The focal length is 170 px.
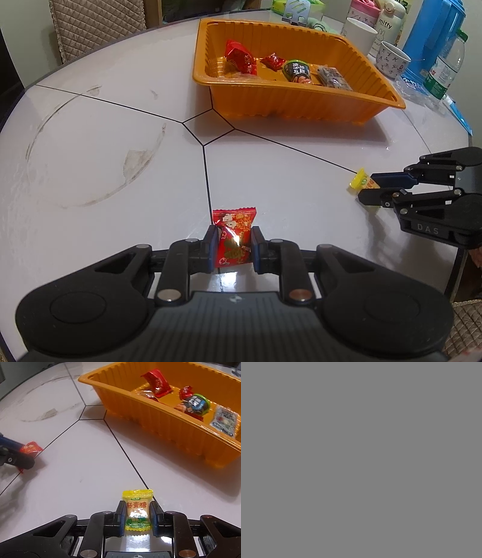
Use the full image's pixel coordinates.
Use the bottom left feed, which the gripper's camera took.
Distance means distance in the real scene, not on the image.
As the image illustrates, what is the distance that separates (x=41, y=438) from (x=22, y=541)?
0.777ft

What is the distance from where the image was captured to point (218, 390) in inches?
10.76

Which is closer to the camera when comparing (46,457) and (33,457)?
(33,457)

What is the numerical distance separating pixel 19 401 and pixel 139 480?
0.394 meters

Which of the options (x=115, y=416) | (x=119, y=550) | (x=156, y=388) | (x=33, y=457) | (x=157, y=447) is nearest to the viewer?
(x=119, y=550)

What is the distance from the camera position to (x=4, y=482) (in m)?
0.213

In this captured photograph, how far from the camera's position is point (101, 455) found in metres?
0.227

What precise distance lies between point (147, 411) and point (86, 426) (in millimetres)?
111

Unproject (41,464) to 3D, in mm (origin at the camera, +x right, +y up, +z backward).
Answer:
(-116, -5, -228)

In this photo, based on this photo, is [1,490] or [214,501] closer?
[214,501]

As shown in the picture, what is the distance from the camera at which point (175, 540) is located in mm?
64

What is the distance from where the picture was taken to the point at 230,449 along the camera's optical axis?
15.5cm

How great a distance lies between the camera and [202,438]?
0.174m

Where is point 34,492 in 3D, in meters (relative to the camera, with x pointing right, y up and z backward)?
(-0.115, -0.041, -0.199)

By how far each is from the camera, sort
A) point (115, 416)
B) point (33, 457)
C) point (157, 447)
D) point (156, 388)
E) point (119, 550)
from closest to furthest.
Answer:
1. point (119, 550)
2. point (33, 457)
3. point (157, 447)
4. point (115, 416)
5. point (156, 388)

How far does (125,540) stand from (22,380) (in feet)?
8.912

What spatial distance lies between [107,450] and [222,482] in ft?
0.521

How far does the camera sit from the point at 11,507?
186 millimetres

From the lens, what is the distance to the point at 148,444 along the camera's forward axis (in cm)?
23.4

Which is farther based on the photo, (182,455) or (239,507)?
(182,455)

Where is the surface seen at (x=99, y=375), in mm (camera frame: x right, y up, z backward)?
(-38, 143, -261)

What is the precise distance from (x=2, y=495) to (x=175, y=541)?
9.45 inches

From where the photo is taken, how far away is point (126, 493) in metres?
0.149
